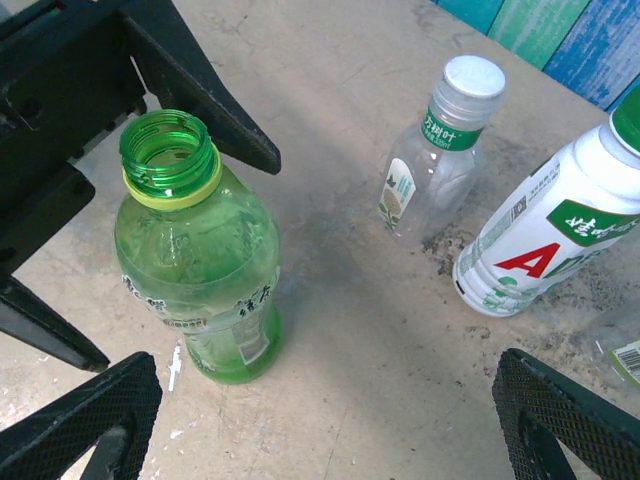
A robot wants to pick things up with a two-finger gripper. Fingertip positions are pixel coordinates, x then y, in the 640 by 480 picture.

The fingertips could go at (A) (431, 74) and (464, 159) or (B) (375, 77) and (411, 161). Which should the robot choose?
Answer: A

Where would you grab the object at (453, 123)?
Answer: [[399, 124], [517, 115]]

